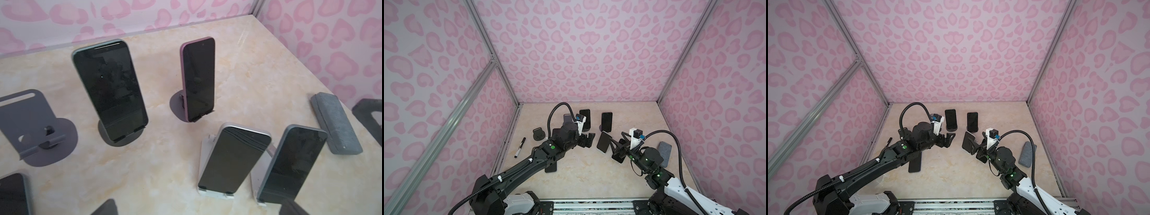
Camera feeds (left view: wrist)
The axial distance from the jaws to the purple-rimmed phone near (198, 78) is 24.8 centimetres.
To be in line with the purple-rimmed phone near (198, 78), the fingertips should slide 0.4 centimetres right.
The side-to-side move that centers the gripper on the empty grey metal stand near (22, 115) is 23.9 centimetres left.
